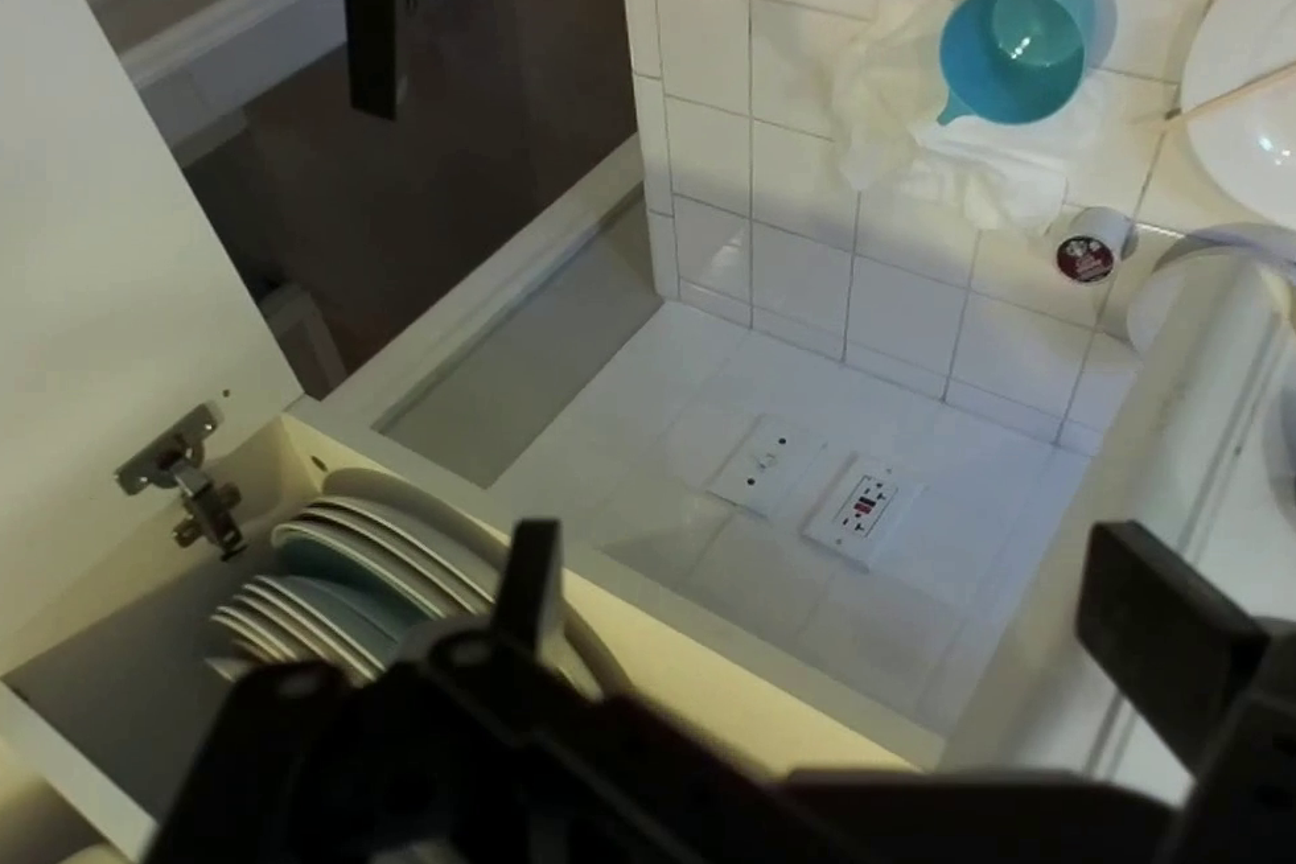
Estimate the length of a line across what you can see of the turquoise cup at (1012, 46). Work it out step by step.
Actual size: about 9.6 cm
Edges: (939, 46), (1090, 46)
Apparent size = 1090 - 939 = 151 px
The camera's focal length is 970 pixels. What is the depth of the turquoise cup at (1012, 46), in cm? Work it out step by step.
Distance = focal length * actual size / apparent size = 970 * 9.6 / 151 = 61.7 cm
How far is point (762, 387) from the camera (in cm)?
102.2
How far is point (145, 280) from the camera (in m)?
0.54
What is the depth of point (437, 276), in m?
2.78
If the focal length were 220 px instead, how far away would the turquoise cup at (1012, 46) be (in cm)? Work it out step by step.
Distance = focal length * actual size / apparent size = 220 * 9.6 / 151 = 14.0 cm
